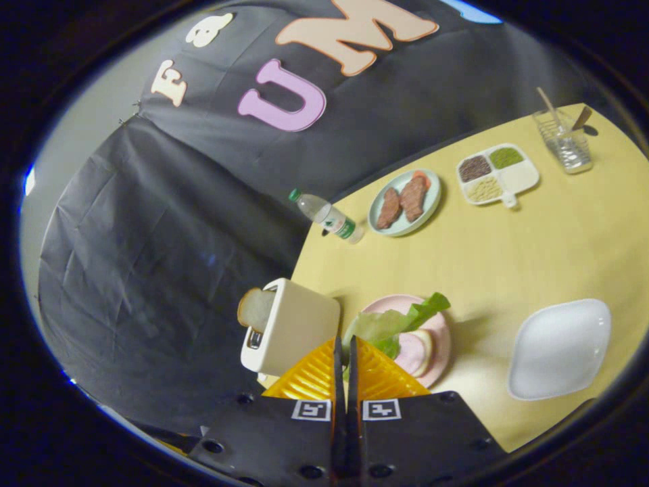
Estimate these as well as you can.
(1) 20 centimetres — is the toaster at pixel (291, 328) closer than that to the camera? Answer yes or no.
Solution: no
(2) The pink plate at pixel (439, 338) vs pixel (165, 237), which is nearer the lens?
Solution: the pink plate at pixel (439, 338)
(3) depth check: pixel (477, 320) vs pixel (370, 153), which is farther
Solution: It would be pixel (370, 153).
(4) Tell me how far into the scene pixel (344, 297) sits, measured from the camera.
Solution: The camera is 49.5 centimetres from pixel (344, 297).
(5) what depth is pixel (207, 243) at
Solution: Estimated at 83.2 centimetres.
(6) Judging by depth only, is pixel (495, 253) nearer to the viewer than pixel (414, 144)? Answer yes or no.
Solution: yes
